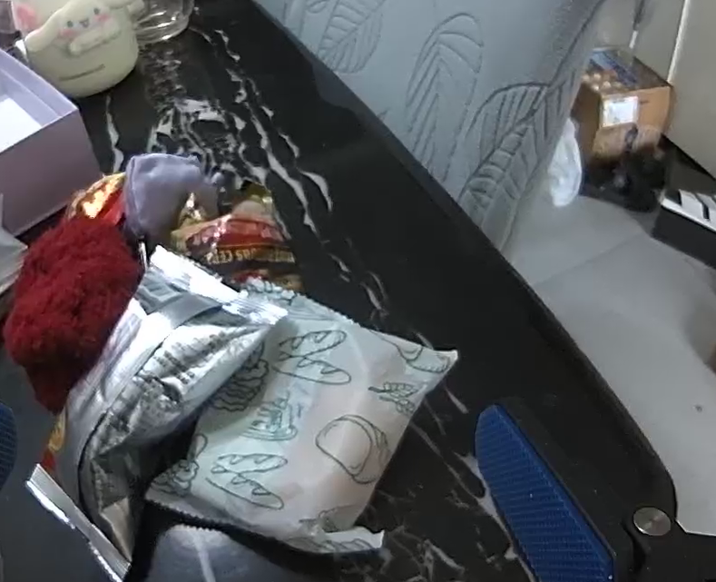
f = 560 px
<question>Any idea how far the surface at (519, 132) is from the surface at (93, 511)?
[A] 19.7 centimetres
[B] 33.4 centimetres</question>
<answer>B</answer>
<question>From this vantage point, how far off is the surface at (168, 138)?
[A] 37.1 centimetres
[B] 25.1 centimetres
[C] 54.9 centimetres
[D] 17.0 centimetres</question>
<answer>A</answer>
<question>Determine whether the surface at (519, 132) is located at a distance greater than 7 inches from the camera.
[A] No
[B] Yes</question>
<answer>B</answer>
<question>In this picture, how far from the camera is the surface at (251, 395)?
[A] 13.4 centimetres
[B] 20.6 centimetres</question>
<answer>B</answer>
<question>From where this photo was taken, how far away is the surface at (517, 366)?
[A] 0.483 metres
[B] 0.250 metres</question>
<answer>B</answer>
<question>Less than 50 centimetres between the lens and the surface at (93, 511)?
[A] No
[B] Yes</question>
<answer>B</answer>
